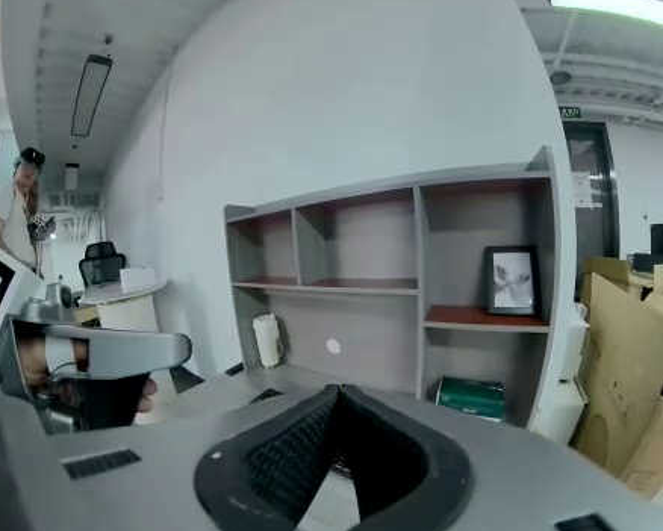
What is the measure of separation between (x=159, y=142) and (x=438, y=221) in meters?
1.90

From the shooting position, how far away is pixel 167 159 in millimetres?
1275

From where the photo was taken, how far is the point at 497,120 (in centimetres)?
40.9

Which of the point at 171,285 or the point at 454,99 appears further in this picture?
the point at 171,285

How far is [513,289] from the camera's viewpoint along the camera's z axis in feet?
1.32

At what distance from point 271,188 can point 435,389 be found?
0.83 meters

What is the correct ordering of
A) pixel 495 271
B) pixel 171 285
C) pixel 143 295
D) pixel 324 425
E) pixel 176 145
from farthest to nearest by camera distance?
pixel 171 285 → pixel 176 145 → pixel 143 295 → pixel 495 271 → pixel 324 425

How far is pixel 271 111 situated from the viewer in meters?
0.76

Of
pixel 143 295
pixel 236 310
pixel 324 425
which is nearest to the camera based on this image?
pixel 324 425

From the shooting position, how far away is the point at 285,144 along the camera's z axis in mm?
738

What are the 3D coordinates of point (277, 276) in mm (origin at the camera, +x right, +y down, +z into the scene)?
(-192, 38, 807)

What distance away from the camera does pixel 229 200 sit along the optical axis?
3.057 feet

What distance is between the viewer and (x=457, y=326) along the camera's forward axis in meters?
0.40

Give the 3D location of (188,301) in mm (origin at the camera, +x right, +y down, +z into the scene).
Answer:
(-872, 216, 1261)

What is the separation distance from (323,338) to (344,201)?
44.8 cm

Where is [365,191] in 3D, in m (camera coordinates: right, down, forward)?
(0.072, -0.158, 0.471)

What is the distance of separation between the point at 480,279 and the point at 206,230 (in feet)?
3.76

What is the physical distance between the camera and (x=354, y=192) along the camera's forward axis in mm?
485

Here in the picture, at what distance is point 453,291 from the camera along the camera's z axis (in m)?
0.51

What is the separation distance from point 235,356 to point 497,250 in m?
1.16

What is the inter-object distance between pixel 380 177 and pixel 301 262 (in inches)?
12.06

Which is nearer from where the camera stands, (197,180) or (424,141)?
(424,141)

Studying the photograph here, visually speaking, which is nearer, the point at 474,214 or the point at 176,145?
the point at 474,214
